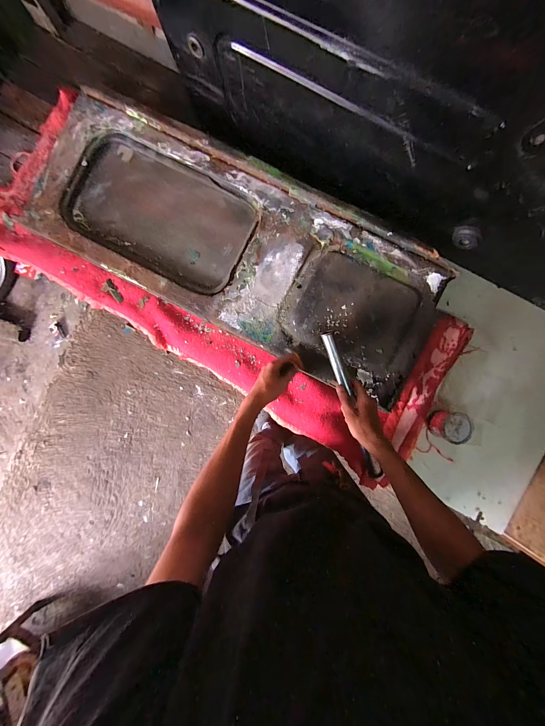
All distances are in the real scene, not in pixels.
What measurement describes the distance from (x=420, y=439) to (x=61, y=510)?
66.30 inches

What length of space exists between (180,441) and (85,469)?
1.626 ft

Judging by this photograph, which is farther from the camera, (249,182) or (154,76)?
(154,76)

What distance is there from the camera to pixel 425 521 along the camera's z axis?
43.1 cm

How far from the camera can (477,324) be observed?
69.5 cm

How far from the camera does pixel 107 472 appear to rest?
137.5 cm

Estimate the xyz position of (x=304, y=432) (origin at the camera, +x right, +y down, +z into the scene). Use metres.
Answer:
(0.080, 0.175, 0.695)

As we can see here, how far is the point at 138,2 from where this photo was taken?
1.946ft

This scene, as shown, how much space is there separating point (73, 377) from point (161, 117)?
1.235 metres

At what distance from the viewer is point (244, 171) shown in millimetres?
644

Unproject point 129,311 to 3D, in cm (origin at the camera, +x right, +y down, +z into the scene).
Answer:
(-37.8, -13.5, 72.1)

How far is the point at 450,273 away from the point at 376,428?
398mm

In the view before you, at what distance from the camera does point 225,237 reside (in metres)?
0.664

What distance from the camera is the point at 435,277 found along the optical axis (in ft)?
2.055

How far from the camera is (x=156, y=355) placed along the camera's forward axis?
54.82 inches

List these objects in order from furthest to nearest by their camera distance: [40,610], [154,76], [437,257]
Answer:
[40,610] > [154,76] > [437,257]

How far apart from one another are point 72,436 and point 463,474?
165.2 centimetres

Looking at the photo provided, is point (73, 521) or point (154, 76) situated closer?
point (154, 76)

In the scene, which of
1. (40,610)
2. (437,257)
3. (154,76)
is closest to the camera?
(437,257)

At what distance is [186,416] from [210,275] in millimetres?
906

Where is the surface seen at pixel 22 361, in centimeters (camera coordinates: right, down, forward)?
(-139.0, -0.9, 152.3)

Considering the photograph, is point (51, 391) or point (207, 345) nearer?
point (207, 345)

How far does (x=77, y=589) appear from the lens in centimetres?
135.5
